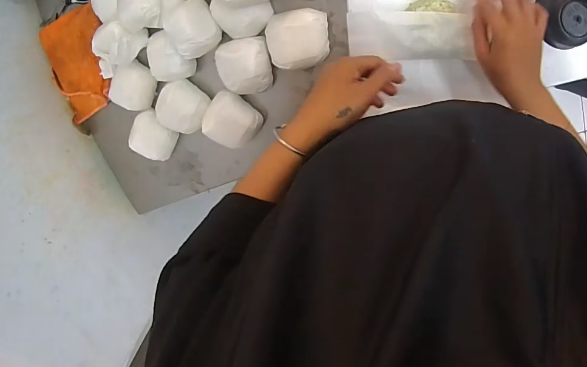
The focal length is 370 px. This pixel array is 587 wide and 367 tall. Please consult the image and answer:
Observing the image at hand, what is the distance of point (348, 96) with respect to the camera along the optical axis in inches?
14.65

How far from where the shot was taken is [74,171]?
0.585 meters

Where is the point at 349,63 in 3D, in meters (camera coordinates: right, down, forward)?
(0.059, -0.133, 0.396)

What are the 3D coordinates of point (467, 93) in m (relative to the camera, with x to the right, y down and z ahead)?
(0.238, -0.129, 0.467)

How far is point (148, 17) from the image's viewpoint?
44.2 centimetres

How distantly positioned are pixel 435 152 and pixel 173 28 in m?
0.381

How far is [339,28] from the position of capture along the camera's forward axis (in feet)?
1.544

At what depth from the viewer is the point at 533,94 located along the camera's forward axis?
13.85 inches

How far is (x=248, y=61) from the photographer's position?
1.564ft

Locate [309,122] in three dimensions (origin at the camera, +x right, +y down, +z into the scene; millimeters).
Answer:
(15, -62, 377)

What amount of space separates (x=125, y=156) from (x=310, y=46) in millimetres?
415

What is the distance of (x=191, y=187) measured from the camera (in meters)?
0.636

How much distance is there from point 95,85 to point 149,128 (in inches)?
4.98

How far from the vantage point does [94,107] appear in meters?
0.604

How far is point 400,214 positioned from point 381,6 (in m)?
0.348

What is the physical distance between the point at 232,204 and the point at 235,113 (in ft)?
0.550

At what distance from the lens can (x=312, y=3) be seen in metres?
0.462
